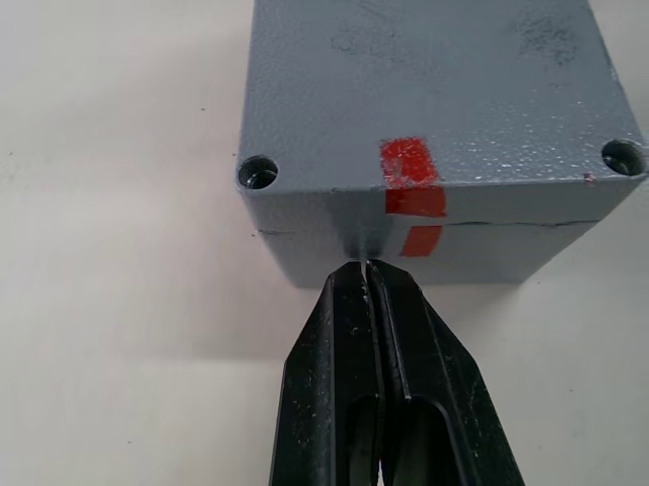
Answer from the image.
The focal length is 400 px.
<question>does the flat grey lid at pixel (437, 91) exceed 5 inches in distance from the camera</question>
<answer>No</answer>
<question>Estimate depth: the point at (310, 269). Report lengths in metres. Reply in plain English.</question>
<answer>The point at (310, 269) is at a depth of 0.106 metres.</answer>
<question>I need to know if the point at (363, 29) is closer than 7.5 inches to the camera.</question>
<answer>Yes</answer>
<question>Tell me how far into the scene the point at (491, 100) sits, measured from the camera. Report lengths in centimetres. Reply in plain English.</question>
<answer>The camera sees the point at (491, 100) at a depth of 8.0 centimetres.</answer>
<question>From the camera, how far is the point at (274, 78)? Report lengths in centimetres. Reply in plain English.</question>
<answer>The distance between the lens and the point at (274, 78) is 8.6 centimetres.</answer>
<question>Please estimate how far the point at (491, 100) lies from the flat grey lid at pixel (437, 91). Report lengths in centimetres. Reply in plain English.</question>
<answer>From the point at (491, 100) to the flat grey lid at pixel (437, 91) it is 1.1 centimetres.</answer>
